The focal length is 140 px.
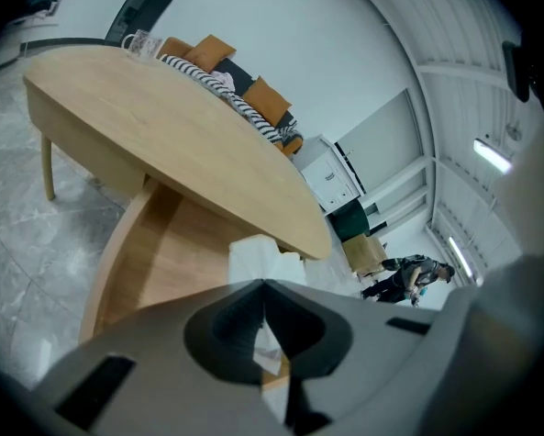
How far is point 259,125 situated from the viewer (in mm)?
1141

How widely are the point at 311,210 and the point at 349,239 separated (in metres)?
2.503

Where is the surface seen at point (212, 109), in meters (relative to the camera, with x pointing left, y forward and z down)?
(0.164, 0.305, -0.302)

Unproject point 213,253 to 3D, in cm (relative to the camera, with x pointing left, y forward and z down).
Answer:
(10.8, 24.0, 6.7)

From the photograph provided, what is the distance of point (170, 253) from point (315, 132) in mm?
2177

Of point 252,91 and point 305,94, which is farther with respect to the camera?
point 305,94

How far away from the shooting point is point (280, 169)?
42.5 cm

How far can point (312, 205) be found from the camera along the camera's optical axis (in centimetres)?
47.3

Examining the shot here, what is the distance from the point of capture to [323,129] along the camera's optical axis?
1726 mm

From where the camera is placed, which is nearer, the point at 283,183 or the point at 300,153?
the point at 283,183

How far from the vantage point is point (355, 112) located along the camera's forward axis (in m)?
1.517

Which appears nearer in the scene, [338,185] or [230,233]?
[230,233]

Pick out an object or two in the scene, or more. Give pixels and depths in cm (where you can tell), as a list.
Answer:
- cloth [253, 258]: 12.5 cm
- mug [139, 42]

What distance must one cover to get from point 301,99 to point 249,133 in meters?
1.680

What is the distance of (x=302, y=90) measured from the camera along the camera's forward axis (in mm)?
1357

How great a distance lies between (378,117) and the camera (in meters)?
1.636

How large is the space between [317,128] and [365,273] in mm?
2700

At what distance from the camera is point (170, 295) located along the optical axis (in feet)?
0.535
